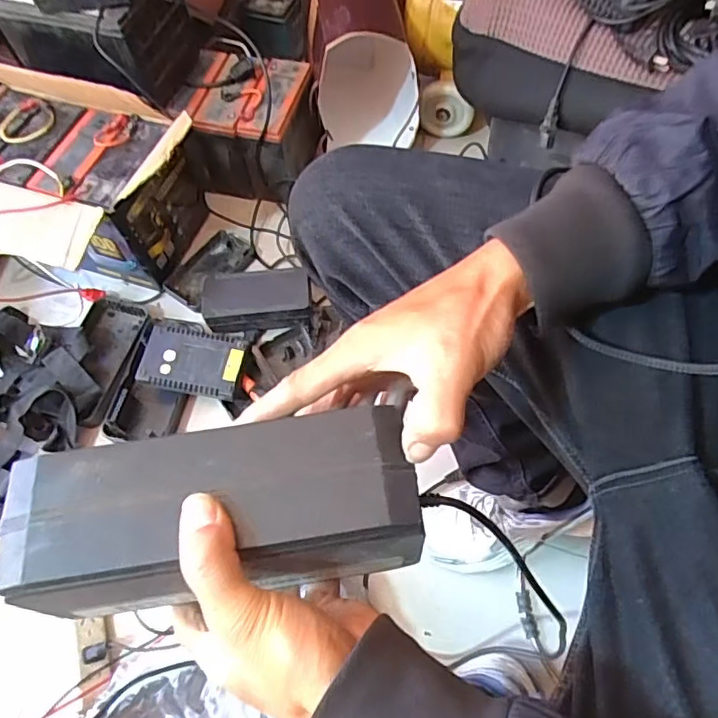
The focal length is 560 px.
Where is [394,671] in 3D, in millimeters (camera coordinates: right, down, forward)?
(16, 142, 254)

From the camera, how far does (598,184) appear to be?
0.998 ft

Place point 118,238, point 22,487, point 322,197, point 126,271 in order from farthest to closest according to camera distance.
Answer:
point 126,271, point 118,238, point 322,197, point 22,487

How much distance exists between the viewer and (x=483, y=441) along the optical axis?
0.575 metres

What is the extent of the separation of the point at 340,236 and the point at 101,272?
0.669m

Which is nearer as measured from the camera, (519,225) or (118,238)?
(519,225)

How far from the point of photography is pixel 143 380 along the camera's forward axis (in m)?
0.829

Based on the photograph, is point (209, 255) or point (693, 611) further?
point (209, 255)

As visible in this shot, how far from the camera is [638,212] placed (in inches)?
11.59

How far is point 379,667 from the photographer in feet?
0.832

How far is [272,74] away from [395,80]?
35.1 centimetres

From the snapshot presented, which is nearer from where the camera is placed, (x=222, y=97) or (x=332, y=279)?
(x=332, y=279)

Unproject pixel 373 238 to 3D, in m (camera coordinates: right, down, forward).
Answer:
(0.011, -0.093, 0.433)

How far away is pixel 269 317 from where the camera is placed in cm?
86.9

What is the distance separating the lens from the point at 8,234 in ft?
2.553

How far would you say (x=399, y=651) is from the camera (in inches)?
10.59

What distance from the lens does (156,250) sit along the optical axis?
35.74 inches

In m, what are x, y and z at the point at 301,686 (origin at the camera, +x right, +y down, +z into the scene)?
(-0.025, 0.143, 0.245)

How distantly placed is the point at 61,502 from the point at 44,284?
0.812 m

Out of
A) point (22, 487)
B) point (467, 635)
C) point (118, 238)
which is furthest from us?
point (118, 238)

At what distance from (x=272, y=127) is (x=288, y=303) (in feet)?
0.952

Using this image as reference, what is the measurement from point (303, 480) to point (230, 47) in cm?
92.6
